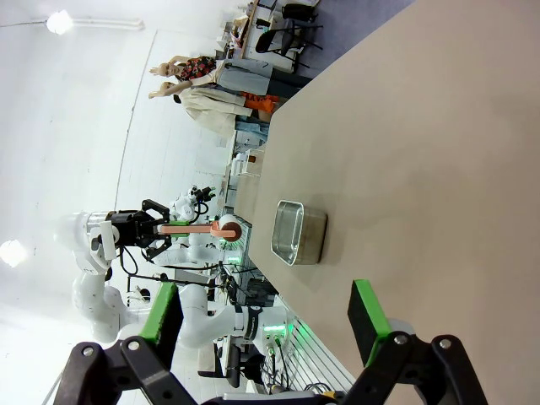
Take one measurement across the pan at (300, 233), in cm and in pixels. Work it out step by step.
Real span ≈ 11.6 cm
Edge pixels: (293, 265), (303, 205)
Apparent span = √((303 - 293)² + (265 - 205)²) = 61 px
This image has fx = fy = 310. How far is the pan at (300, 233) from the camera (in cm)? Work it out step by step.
Distance from the camera = focal length × real span / apparent span = 310 × 11.6 / 61 = 59.0 cm
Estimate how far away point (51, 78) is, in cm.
359.0
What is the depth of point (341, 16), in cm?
275.0
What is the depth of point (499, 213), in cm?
23.1
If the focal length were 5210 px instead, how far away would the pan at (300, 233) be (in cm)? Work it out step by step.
Distance from the camera = focal length × real span / apparent span = 5210 × 11.6 / 61 = 990.8 cm
